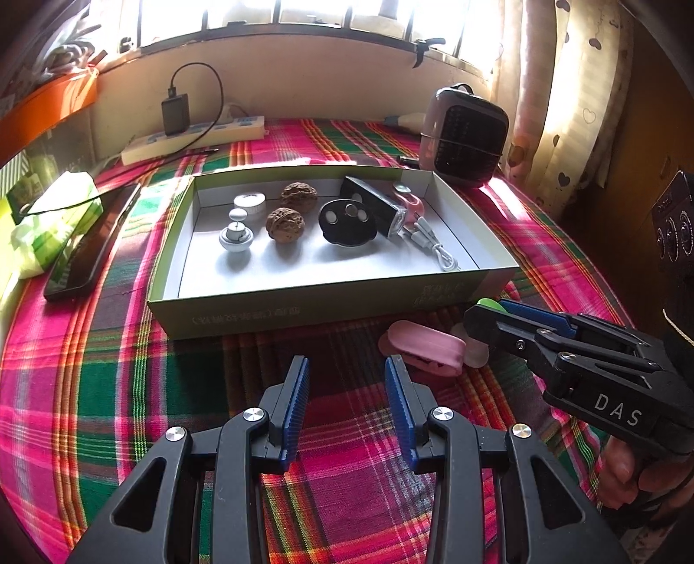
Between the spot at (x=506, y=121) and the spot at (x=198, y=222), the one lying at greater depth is the spot at (x=506, y=121).
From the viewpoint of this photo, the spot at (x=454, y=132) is 10.7 in away.
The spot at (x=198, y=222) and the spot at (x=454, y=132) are 12.1 in apart.
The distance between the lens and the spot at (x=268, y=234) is 7.4 in.
